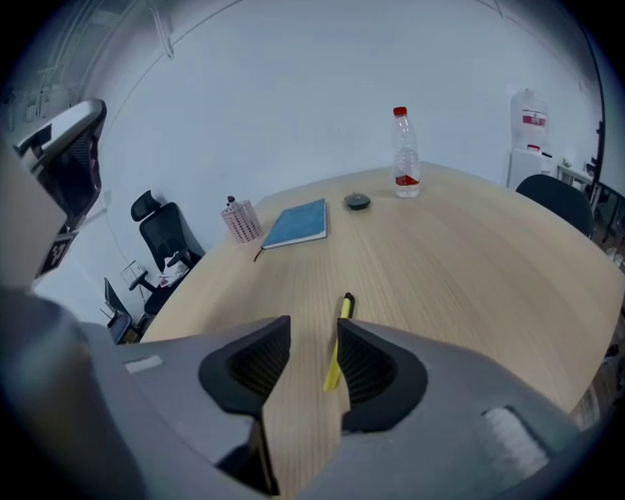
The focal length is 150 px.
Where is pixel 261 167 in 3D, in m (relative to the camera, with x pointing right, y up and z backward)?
(-0.297, 0.475, -0.776)

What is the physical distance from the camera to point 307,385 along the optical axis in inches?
4.25

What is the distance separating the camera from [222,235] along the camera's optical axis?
1.077m

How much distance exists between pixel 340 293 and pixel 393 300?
6.3 centimetres

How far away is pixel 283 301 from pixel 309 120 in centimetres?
83.9

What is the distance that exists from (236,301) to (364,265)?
204mm

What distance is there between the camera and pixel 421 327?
0.117 metres

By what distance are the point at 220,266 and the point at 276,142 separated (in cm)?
72.2

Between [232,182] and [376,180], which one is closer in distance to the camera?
[376,180]

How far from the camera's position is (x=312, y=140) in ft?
2.231

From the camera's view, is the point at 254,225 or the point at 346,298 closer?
the point at 346,298

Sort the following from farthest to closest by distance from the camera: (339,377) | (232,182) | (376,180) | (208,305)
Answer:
(232,182), (376,180), (208,305), (339,377)

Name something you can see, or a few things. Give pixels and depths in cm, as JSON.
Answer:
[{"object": "utility knife", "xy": [331, 374], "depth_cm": 10.9}]

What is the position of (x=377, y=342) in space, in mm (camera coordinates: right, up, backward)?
(33, -48, -67)

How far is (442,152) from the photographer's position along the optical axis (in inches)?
24.16

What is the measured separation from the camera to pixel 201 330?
18.3cm

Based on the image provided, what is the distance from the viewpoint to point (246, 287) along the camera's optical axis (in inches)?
9.39

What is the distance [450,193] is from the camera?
0.308 m
